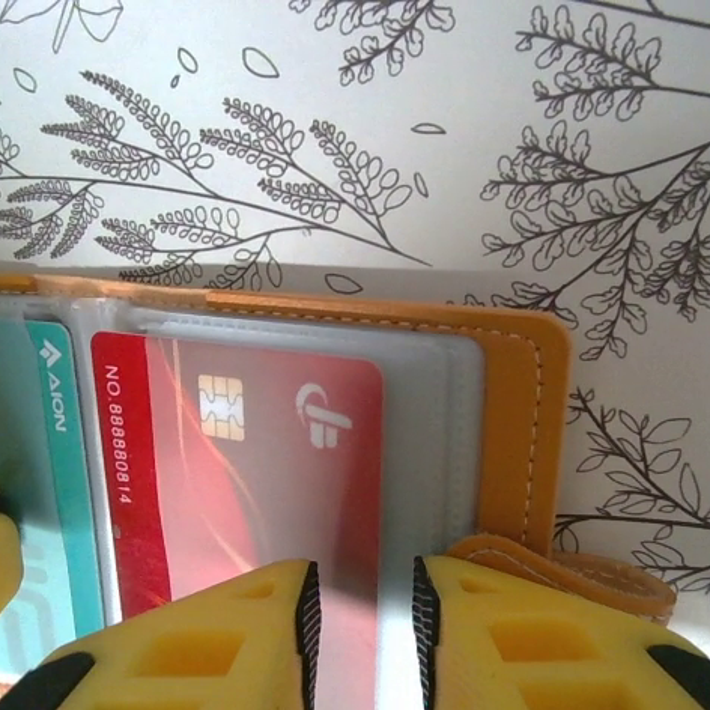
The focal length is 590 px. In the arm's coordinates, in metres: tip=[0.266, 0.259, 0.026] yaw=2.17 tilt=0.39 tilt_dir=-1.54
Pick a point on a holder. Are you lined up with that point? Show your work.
Holder: at (522, 391)
Going straight down, the gripper lands at: (375, 571)
Offset right in the picture: about 0.021 m
Offset up in the picture: about 0.031 m
Picture right, in the arm's axes = (cos(yaw), sin(yaw)) = (cos(2.17), sin(2.17)) = (-0.564, 0.826)
Picture up, in the arm's axes = (-sin(yaw), cos(yaw)) = (-0.826, -0.564)
Move = offset right * picture right + offset up * picture up = 0.021 * (-0.564, 0.826) + 0.031 * (-0.826, -0.564) = (-0.037, 0.000) m
Target = tip + move = (0.266, 0.259) + (-0.037, 0.000) = (0.229, 0.259) m
Distance to move = sqrt((-0.037)^2 + 0.000^2) = 0.037 m
Lined up (within 0.02 m)? 0.037 >= 0.02, so no
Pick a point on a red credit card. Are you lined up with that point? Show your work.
Red credit card: at (251, 452)
Going straight down, the gripper lands at: (375, 571)
Offset right in the picture: about -0.021 m
Offset up in the picture: about 0.019 m
Picture right, in the arm's axes = (cos(yaw), sin(yaw)) = (cos(2.17), sin(2.17)) = (-0.564, 0.826)
Picture up, in the arm's axes = (-sin(yaw), cos(yaw)) = (-0.826, -0.564)
Move = offset right * picture right + offset up * picture up = -0.021 * (-0.564, 0.826) + 0.019 * (-0.826, -0.564) = (-0.004, -0.028) m
Target = tip + move = (0.266, 0.259) + (-0.004, -0.028) = (0.262, 0.231) m
Distance to move = sqrt((-0.004)^2 + (-0.028)^2) = 0.028 m
Lined up (within 0.02 m)? 0.028 >= 0.02, so no
